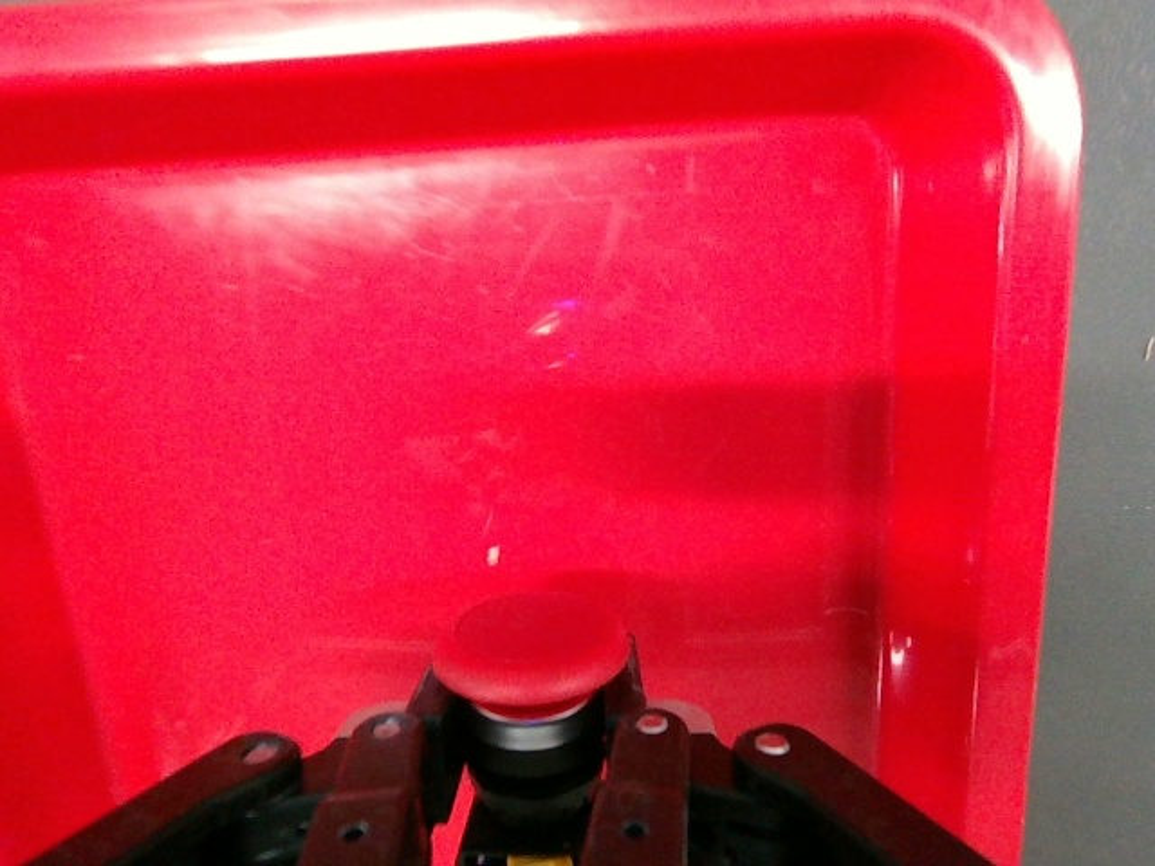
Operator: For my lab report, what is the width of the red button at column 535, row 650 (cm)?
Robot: roughly 3.7 cm
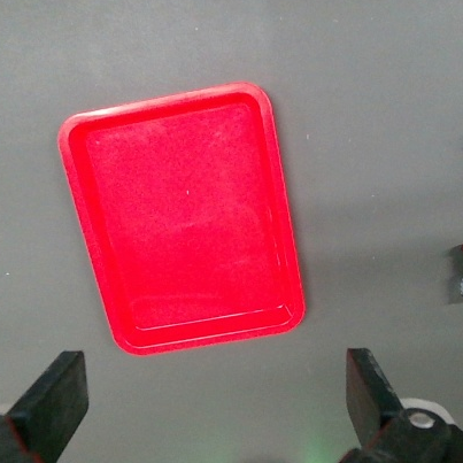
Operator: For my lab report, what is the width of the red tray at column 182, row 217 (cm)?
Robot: roughly 27.2 cm
